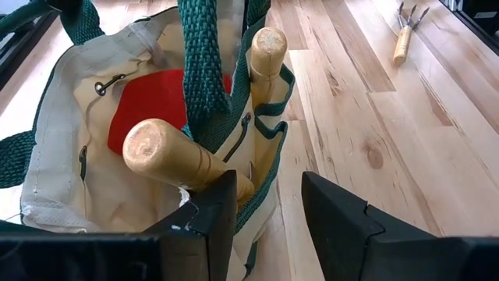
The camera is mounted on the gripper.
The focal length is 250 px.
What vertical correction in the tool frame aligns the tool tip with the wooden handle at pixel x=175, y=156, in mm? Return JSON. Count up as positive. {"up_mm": 24}
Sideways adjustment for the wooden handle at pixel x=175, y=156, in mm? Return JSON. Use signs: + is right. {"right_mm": -34}
